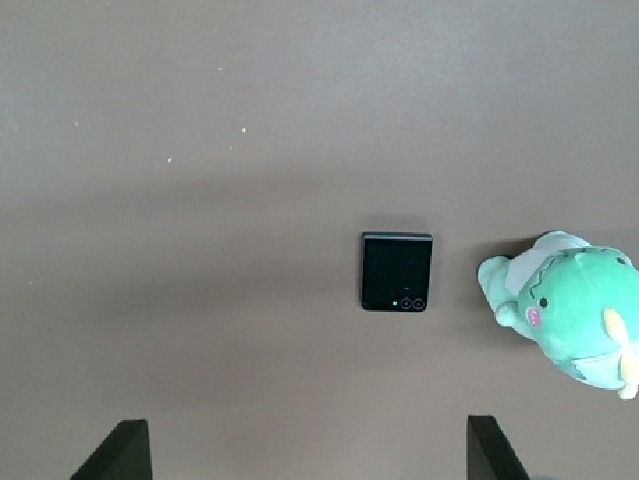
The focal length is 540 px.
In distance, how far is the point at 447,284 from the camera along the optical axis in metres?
0.569

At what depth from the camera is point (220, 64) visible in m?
0.523

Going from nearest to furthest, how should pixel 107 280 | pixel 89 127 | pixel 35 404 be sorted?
pixel 89 127 < pixel 107 280 < pixel 35 404

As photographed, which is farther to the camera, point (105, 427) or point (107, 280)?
point (105, 427)

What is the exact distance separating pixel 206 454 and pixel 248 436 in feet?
0.180

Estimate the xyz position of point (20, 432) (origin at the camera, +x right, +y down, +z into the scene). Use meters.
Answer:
(-0.343, 0.220, 0.633)

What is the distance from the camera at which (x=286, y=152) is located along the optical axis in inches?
21.31

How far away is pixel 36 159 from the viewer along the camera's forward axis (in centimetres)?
55.4

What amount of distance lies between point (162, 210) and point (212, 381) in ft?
0.651

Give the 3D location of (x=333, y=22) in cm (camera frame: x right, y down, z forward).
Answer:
(1.4, -20.7, 50.9)

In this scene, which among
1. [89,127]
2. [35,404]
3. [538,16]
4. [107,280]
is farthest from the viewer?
[35,404]

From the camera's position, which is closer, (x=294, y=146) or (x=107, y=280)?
(x=294, y=146)

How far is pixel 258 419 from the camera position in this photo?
0.617 meters

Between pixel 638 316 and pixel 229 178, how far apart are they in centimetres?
38.4

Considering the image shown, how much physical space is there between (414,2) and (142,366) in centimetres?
47.5

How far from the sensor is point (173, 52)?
20.56 inches

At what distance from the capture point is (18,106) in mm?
541

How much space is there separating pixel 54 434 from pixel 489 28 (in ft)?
2.112

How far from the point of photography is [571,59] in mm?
506

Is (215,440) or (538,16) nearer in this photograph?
(538,16)

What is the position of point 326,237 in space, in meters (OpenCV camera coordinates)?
(0.008, -0.003, 0.562)

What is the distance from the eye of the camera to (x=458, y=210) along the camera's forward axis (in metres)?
0.549

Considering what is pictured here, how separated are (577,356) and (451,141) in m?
0.239
